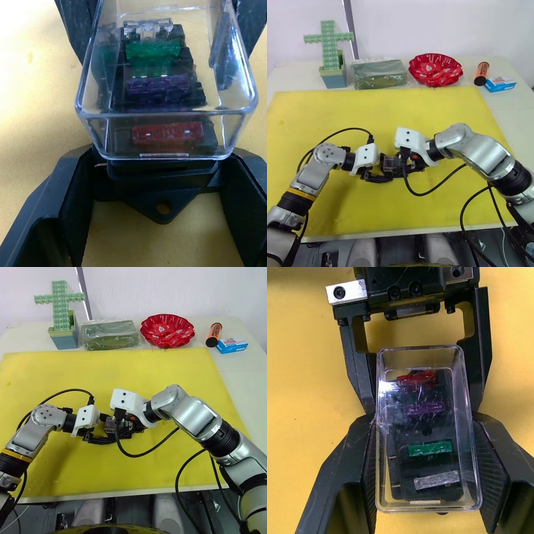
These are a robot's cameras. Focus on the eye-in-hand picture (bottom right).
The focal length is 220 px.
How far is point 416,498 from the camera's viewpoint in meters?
0.086

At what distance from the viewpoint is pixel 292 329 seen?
0.155 meters

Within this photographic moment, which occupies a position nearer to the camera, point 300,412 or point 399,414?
point 399,414

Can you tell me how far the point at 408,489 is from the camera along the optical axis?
0.088m

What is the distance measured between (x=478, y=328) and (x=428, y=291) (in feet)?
0.104

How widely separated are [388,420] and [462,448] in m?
0.033

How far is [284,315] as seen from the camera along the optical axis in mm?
160

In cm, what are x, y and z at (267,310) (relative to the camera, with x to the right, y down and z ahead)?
(-10.0, -6.8, 16.3)

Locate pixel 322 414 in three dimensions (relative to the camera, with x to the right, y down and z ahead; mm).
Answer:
(-47, 8, 131)

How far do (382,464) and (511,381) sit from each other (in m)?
0.087

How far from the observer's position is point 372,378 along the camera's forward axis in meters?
0.117

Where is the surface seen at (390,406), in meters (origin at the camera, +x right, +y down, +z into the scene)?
(-0.004, 0.003, 0.096)

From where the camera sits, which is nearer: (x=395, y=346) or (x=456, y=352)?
(x=456, y=352)

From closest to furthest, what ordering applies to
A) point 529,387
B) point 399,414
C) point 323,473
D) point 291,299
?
1. point 323,473
2. point 399,414
3. point 529,387
4. point 291,299

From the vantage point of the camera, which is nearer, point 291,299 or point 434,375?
point 434,375

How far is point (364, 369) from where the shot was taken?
0.117m

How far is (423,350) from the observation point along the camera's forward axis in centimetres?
9.7

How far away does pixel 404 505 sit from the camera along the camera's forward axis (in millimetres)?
82

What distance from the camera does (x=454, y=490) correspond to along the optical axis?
0.084 m

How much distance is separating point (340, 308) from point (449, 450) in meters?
0.091

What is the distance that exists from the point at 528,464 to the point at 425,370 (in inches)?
2.30

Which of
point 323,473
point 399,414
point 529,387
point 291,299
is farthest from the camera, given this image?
point 291,299

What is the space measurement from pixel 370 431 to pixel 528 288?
0.143 meters
